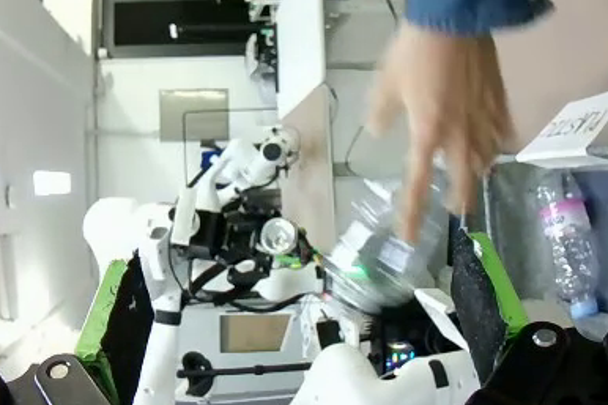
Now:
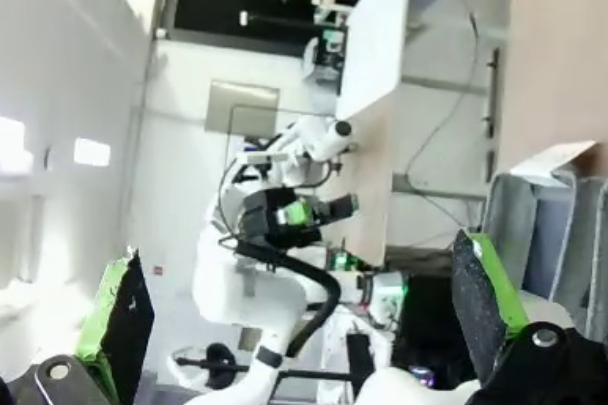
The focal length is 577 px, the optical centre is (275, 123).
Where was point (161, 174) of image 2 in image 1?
[124, 191]
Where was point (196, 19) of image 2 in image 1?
[135, 33]
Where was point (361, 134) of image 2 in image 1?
[299, 135]
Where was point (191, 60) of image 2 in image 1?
[136, 74]
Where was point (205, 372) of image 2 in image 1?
[184, 381]
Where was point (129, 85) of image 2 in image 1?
[79, 110]
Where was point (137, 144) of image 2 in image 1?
[97, 165]
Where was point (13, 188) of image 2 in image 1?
out of view
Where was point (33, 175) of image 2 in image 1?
out of view
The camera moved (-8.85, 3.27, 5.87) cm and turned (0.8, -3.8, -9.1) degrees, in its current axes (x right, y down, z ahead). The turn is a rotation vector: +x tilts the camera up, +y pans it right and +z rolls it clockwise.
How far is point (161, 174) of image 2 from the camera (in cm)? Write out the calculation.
Same point in image 1: (124, 191)
Lens distortion: small
With the camera's turn undone = (124, 191) rotated by (-0.8, 3.8, 9.1) degrees = (155, 177)
Disparity in x = 155 - 161 = -6 px, too small to triangulate
Depth by eye: about 529.0 cm
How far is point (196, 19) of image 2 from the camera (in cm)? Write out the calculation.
Same point in image 1: (135, 33)
Lens distortion: small
With the camera's turn undone = (135, 33) rotated by (-0.8, 3.8, 9.1) degrees = (190, 25)
Disparity in x = 190 - 196 = -6 px, too small to triangulate
Depth by eye: about 563.9 cm
